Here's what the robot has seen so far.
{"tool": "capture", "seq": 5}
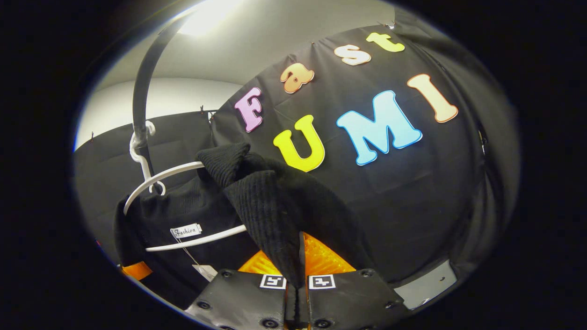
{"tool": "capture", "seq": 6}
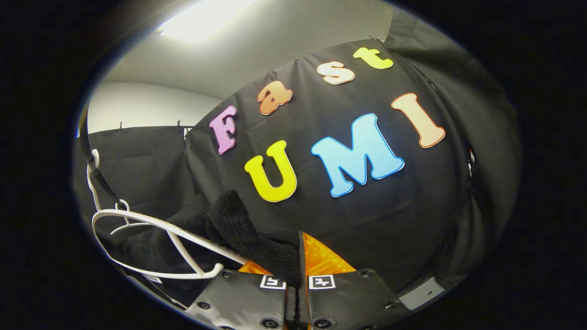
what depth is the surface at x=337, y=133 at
0.643 m.
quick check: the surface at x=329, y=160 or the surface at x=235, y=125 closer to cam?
The surface at x=329, y=160.
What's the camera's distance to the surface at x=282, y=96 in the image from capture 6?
0.824 m.
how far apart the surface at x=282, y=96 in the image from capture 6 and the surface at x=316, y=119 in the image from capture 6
0.311 m.
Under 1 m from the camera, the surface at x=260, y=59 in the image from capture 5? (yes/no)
No.
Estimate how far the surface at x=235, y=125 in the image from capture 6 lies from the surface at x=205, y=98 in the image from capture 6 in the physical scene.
2.243 m.
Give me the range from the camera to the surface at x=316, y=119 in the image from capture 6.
0.700 m.
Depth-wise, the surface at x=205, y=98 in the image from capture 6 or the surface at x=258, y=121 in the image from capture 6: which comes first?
The surface at x=258, y=121 in the image from capture 6.
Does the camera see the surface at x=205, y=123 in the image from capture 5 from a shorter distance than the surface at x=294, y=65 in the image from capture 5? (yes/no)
No.
